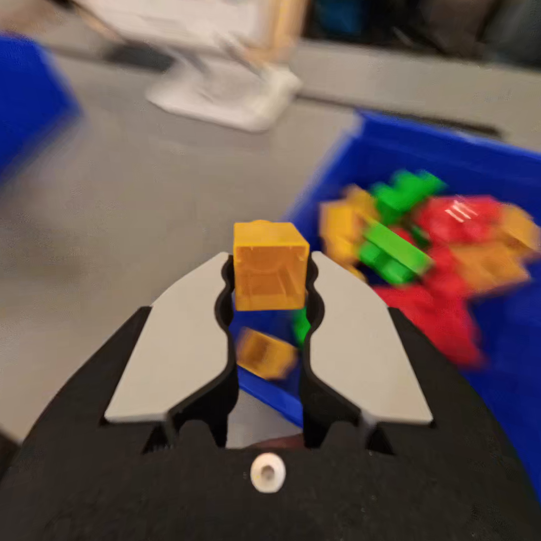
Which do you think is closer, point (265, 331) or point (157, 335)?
point (157, 335)

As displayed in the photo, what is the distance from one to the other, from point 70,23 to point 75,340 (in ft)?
2.805

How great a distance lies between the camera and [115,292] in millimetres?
342

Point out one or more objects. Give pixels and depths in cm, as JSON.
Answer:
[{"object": "blue plastic bin", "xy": [537, 359], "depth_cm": 19.5}, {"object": "yellow-orange square plastic block", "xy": [270, 266], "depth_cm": 12.1}]

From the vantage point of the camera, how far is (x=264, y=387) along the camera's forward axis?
0.229 meters

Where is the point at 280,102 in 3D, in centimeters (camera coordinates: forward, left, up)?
(48.8, -1.7, 28.5)

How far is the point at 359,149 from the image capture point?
0.326 meters

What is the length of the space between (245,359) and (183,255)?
0.573 feet

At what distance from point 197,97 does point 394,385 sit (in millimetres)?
584

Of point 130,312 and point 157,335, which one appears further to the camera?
point 130,312

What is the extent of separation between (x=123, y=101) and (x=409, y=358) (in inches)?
25.80

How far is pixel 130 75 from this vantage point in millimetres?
581

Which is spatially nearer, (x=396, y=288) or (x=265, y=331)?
(x=396, y=288)

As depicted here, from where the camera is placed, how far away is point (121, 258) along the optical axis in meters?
0.364

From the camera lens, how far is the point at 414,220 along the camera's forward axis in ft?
0.981

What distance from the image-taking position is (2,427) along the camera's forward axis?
0.280 m

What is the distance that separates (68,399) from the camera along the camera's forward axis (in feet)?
0.211

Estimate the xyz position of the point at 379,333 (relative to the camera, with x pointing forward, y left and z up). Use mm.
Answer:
(82, -32, -19)
